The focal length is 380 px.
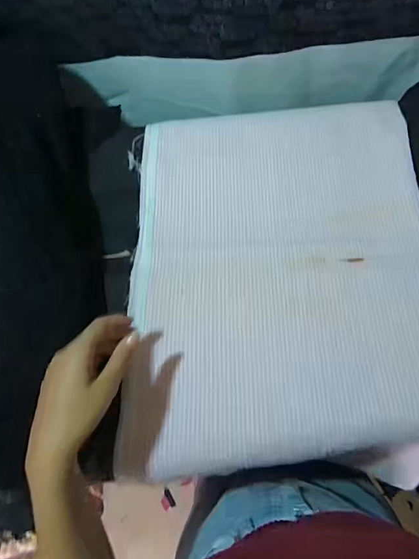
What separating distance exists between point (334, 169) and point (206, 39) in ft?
1.107

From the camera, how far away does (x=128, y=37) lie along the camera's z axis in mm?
634

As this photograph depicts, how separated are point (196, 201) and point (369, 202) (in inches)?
9.53

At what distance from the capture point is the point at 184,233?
1.753ft

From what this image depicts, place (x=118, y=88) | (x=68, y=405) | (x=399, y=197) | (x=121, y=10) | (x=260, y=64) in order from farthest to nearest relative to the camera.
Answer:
(x=118, y=88), (x=260, y=64), (x=121, y=10), (x=399, y=197), (x=68, y=405)

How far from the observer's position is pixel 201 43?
631 millimetres

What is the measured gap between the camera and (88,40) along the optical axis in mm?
635

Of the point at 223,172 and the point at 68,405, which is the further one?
the point at 223,172

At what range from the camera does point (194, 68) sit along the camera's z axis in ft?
2.384

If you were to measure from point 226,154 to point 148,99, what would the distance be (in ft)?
1.132

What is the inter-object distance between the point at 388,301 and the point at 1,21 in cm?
71.9

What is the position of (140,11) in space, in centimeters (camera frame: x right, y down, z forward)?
(-11.1, -44.7, 59.1)

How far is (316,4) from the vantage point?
557mm

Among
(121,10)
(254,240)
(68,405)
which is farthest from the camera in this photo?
(121,10)

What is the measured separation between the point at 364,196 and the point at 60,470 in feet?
1.473

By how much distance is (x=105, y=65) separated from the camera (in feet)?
2.445

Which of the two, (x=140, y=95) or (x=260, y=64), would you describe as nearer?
(x=260, y=64)

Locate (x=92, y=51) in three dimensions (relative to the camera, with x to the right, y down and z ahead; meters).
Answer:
(-0.206, -0.413, 0.656)

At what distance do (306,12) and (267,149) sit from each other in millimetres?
257

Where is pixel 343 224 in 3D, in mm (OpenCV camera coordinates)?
(188, -81, 504)

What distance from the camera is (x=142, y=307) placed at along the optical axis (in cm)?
49.6

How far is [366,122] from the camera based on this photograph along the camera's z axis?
1.687 feet

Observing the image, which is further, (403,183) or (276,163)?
(276,163)
